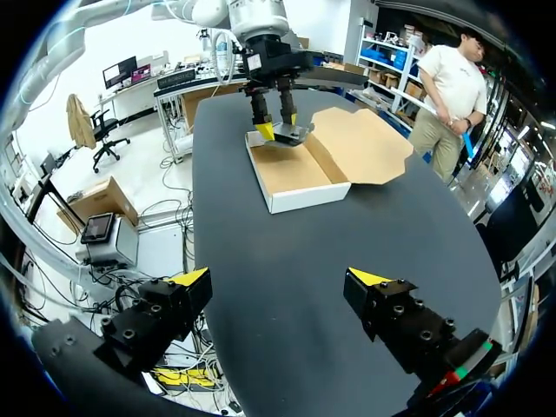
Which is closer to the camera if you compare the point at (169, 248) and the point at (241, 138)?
point at (241, 138)
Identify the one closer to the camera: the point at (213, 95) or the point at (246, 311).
point at (246, 311)
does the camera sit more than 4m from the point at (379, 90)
no
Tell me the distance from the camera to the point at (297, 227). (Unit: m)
0.279
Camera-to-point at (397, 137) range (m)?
0.316
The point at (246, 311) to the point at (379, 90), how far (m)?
3.876
